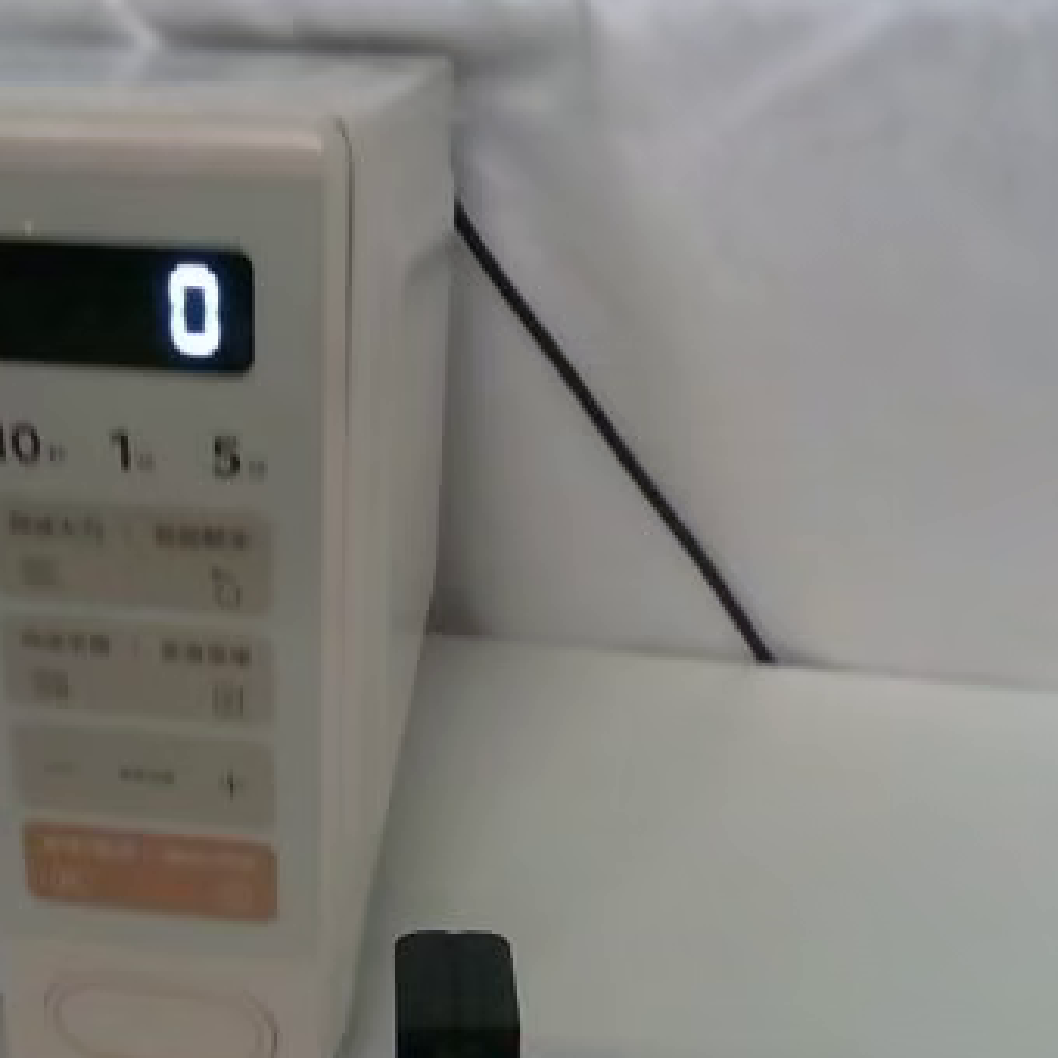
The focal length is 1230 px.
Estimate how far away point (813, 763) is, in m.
0.492
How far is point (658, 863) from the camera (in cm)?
43.2
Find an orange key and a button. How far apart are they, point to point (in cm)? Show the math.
Orange key: pixel (150, 872), depth ~ 27.9 cm
Button: pixel (144, 1015), depth ~ 29.7 cm
Gap across the image ~ 4.0 cm
Depth gap = 29.7 - 27.9 = 1.8 cm
Straight-line distance = sqrt(gap across the image**2 + depth gap**2) = sqrt(4.0**2 + 1.8**2) = 4.4 cm
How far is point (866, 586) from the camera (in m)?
0.541
